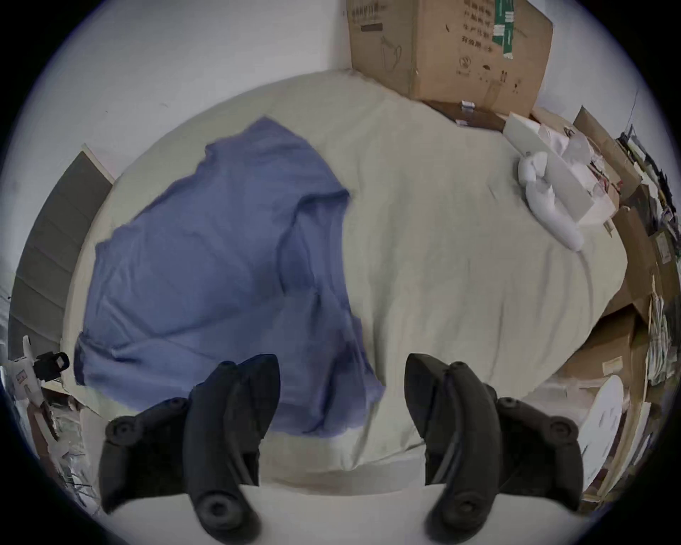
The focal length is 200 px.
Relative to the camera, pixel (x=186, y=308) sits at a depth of 19.4 centimeters.
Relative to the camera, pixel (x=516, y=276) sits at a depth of 17.2 centimeters.
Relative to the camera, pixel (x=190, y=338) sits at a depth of 17.7 centimeters.
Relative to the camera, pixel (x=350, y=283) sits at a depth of 18.8 centimeters.
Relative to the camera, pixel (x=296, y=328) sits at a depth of 18.3 centimeters.
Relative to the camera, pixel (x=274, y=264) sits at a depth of 21.5 centimeters.
